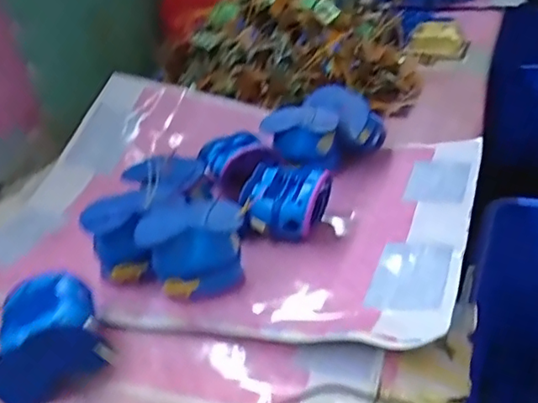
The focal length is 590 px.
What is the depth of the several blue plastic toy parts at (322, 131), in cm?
74.2
